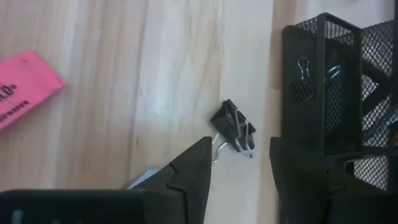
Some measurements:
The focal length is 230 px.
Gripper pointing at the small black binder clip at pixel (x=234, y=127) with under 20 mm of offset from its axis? Yes.
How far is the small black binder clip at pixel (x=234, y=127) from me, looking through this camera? 145 mm.
